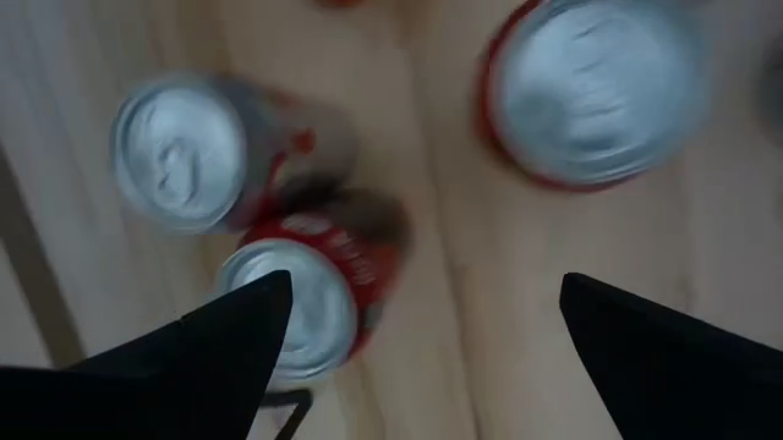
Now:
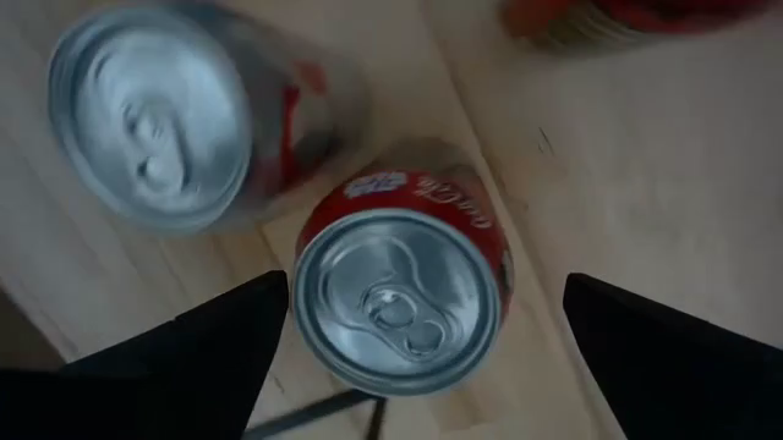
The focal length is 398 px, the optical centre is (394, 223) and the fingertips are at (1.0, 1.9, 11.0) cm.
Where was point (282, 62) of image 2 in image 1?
[280, 130]
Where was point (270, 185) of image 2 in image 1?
[250, 212]
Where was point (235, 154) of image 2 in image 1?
[230, 188]
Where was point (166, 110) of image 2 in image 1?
[190, 150]
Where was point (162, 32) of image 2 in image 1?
[198, 99]
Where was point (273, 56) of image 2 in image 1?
[274, 126]
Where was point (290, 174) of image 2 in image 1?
[267, 207]
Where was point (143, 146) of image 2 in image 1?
[168, 169]
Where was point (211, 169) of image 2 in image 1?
[210, 194]
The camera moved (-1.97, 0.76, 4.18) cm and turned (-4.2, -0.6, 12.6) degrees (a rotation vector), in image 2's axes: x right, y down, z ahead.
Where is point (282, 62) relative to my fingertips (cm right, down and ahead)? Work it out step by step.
Match in image 1: (280, 130)
Lens distortion: small
Corrected for the turn = (280, 130) rotated by (4.2, 0.6, -12.6) degrees = (262, 127)
Disparity in y = 127 - 62 = 65 px
Pixels from centre = 127 - 223 = -96 px
Depth = (focal length · move down - pixels from centre · move ahead) / disparity = (398 · 0.76 - (-96) · 4.18) / 65 = (302.48 - (-401.28)) / 65 = 703.76 / 65 = 10.8 cm
Right of the camera = (x - centre x) · depth / focal length = (282 - 394) · 10.8 / 398 = -3.0 cm
Down from the camera = (y - centre y) · depth / focal length = (62 - 223) · 10.8 / 398 = -4.4 cm
From the fingertips = (right, down, depth) - fingertips = (-3.0, -4.4, 10.8) - (1.0, 1.9, 11.0) = (-4.0, -6.3, -0.2) cm
Would the fingertips close on that exact spot? no
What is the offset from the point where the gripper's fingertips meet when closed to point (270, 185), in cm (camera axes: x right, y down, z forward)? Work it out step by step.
Match in image 1: (250, 212)
Lens distortion: small
Corrected for the turn = (250, 212) rotated by (4.2, 0.6, -12.6) degrees = (252, 214)
Disparity in y = 214 - 185 = 29 px
Pixels from centre = 214 - 223 = -9 px
Depth = (focal length · move down - pixels from centre · move ahead) / disparity = (398 · 0.76 - (-9) · 4.18) / 29 = (302.48 - (-37.62)) / 29 = 340.1 / 29 = 11.7 cm
Right of the camera = (x - centre x) · depth / focal length = (270 - 394) · 11.7 / 398 = -3.6 cm
Down from the camera = (y - centre y) · depth / focal length = (185 - 223) · 11.7 / 398 = -1.1 cm
From the fingertips = (right, down, depth) - fingertips = (-3.6, -1.1, 11.7) - (1.0, 1.9, 11.0) = (-4.6, -3.0, 0.7) cm
Would the fingertips close on that exact spot? no
